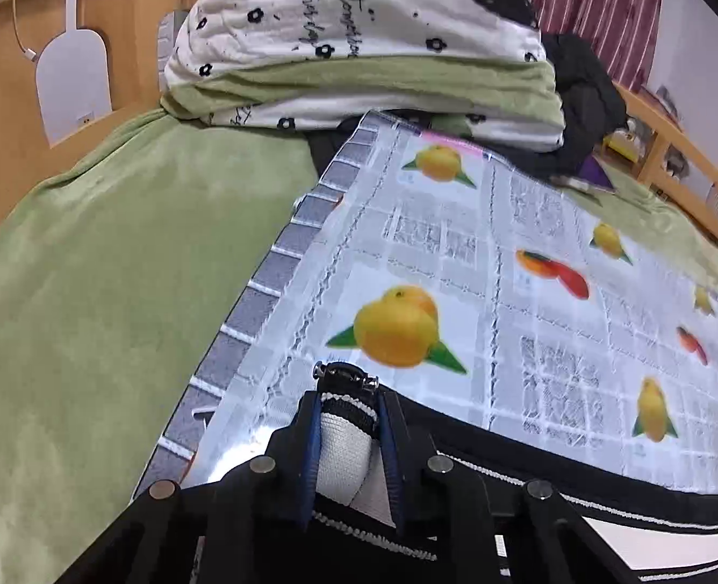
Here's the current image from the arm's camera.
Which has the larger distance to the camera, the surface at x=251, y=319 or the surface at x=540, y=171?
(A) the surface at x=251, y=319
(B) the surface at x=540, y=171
B
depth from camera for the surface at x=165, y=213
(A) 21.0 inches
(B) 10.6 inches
B
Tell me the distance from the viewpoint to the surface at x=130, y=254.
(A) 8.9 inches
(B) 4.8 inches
A
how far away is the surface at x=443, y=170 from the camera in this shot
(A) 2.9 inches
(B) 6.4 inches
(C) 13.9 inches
C
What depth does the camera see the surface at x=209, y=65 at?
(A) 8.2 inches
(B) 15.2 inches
B
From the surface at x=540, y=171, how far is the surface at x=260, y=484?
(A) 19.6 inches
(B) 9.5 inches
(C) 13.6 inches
A
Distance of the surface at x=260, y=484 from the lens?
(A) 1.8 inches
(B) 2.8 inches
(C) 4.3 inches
B
